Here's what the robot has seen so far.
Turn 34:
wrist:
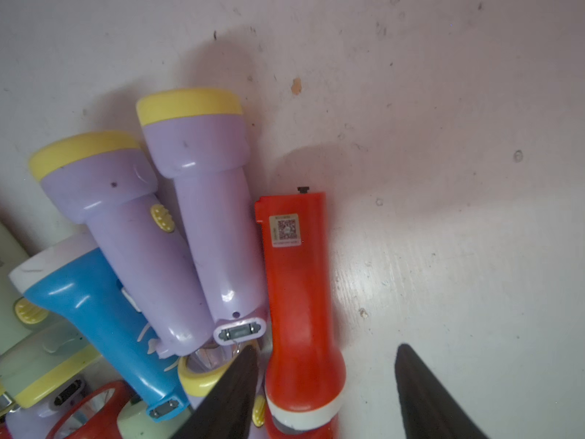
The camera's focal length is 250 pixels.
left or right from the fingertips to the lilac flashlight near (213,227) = left
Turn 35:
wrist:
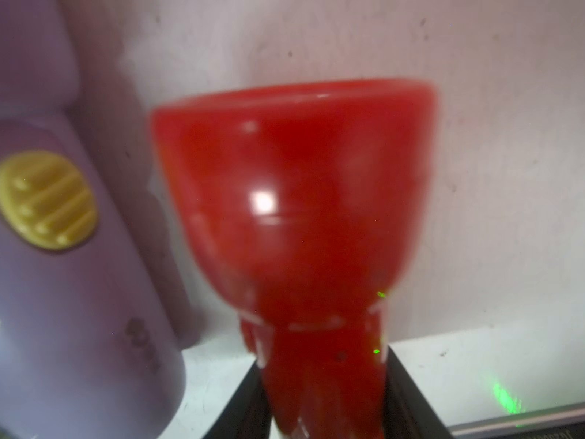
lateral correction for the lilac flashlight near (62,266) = left
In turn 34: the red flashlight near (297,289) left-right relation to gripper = left
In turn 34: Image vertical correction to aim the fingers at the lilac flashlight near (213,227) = up
